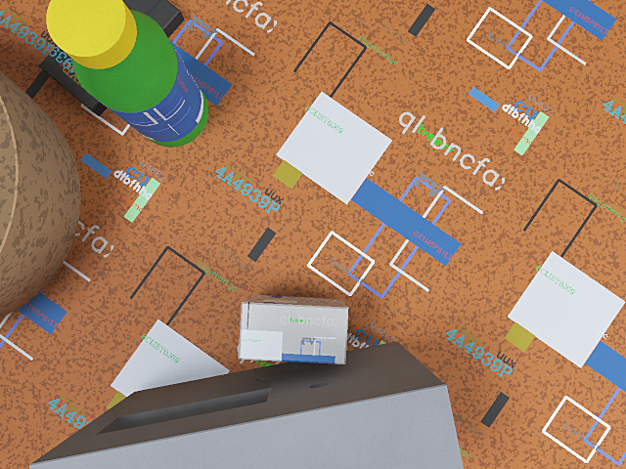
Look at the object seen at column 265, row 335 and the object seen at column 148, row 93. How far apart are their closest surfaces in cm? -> 10
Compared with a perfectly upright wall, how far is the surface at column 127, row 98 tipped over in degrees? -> 19
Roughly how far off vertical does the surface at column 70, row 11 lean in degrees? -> 90
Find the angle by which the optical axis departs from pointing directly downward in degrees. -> 3
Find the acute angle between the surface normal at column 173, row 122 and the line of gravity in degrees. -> 90
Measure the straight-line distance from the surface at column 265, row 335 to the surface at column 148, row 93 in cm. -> 12
